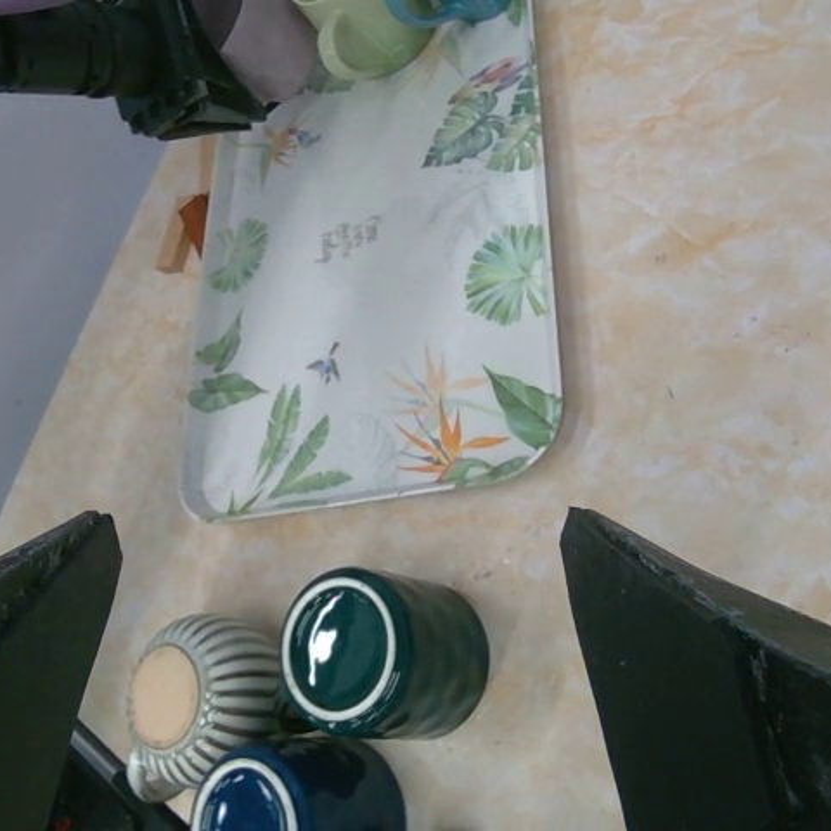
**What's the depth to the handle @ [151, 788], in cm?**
That's 45.3 centimeters.

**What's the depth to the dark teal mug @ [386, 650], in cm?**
That's 35.7 centimeters.

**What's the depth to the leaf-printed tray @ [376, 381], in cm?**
That's 51.6 centimeters.

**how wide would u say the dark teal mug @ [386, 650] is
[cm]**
Best guess: 11.1 centimeters.

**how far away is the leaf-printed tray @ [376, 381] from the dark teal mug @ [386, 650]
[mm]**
About 210 millimeters, straight-line.

